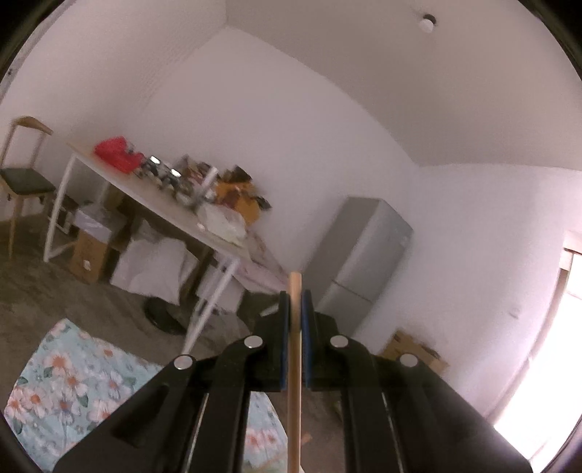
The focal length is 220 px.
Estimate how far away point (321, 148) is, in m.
2.187
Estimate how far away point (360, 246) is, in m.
1.920
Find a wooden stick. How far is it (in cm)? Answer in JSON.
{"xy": [294, 350], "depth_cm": 10.5}
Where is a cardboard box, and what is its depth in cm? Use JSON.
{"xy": [403, 344], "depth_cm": 137.6}
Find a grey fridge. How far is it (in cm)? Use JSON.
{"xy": [352, 265], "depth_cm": 193.5}
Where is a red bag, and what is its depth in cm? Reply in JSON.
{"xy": [114, 151], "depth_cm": 80.0}
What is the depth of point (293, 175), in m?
2.168
